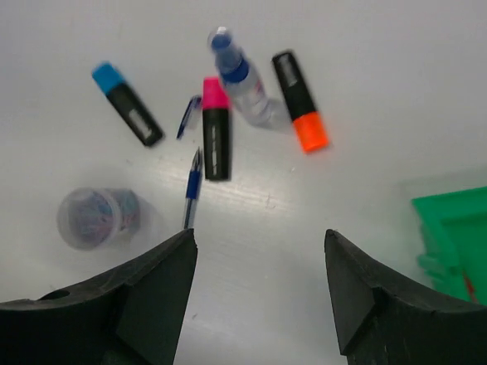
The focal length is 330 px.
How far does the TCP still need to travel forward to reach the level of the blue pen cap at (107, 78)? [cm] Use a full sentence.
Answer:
The approach-axis offset between the TCP and the blue pen cap at (107, 78) is 24 cm.
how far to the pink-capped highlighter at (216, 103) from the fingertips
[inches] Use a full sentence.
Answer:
The straight-line distance between the gripper tips and the pink-capped highlighter at (216, 103) is 9 in.
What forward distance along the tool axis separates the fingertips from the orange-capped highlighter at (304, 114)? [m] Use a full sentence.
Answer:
In the gripper's forward direction, the gap from the tips to the orange-capped highlighter at (304, 114) measures 0.18 m.
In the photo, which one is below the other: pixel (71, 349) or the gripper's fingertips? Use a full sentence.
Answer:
Pixel (71, 349) appears below the gripper's fingertips in the photo.
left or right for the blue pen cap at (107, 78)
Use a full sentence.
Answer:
From the hand's current position, the blue pen cap at (107, 78) is to the left.
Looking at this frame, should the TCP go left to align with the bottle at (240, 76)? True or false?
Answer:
true
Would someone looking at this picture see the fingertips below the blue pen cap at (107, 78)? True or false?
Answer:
True.
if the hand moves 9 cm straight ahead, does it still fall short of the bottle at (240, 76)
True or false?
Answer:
true
